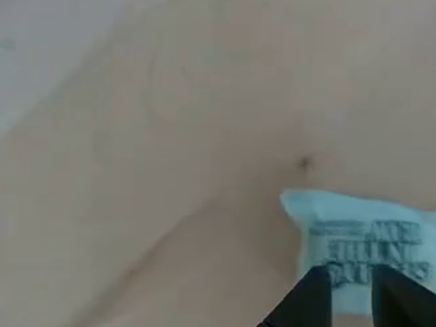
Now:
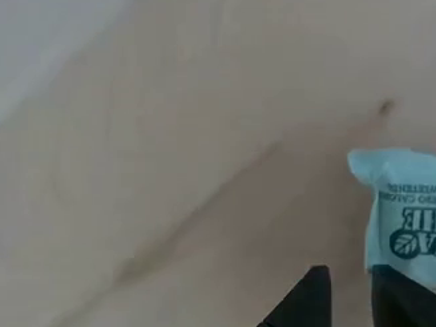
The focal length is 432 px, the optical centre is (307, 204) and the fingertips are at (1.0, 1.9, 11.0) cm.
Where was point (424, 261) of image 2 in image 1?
[350, 288]
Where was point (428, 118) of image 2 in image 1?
[344, 168]
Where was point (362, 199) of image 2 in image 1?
[293, 235]
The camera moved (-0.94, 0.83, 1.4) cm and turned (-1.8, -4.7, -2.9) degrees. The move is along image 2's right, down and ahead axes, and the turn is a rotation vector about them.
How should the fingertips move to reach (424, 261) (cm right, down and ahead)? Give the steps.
Match in image 1: (350, 288)
Lens distortion: small
Corrected for the turn = (350, 288) rotated by (1.8, 4.7, 2.9) degrees = (382, 278)
Shift in x = 382 - 424 = -42 px
Pixels from centre = 382 - 307 = 75 px
Depth = (focal length · move right - pixels from centre · move ahead) / shift = (432 · (-0.94) - 75 · 1.4) / (-42) = (-406.08 - 105) / (-42) = -511.08 / (-42) = 12.2 cm
Right of the camera = (x - centre x) · depth / focal length = (424 - 307) · 12.2 / 432 = 3.3 cm
Down from the camera = (y - centre y) · depth / focal length = (261 - 204) · 12.2 / 432 = 1.6 cm
From the fingertips = (right, down, depth) - fingertips = (3.3, 1.6, 12.2) - (1.0, 1.9, 11.0) = (2.3, -0.3, 1.2) cm
Would the fingertips close on that exact spot? maybe
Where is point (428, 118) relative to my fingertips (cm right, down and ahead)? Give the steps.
Match in image 1: (344, 168)
Lens distortion: small
Corrected for the turn = (344, 168) rotated by (1.8, 4.7, 2.9) degrees = (382, 157)
Shift in x = 382 - 428 = -46 px
Pixels from centre = 382 - 307 = 75 px
Depth = (focal length · move right - pixels from centre · move ahead) / shift = (432 · (-0.94) - 75 · 1.4) / (-46) = (-406.08 - 105) / (-46) = -511.08 / (-46) = 11.1 cm
Right of the camera = (x - centre x) · depth / focal length = (428 - 307) · 11.1 / 432 = 3.1 cm
Down from the camera = (y - centre y) · depth / focal length = (118 - 204) · 11.1 / 432 = -2.2 cm
From the fingertips = (right, down, depth) - fingertips = (3.1, -2.2, 11.1) - (1.0, 1.9, 11.0) = (2.1, -4.1, 0.1) cm
Would the fingertips close on that exact spot? no
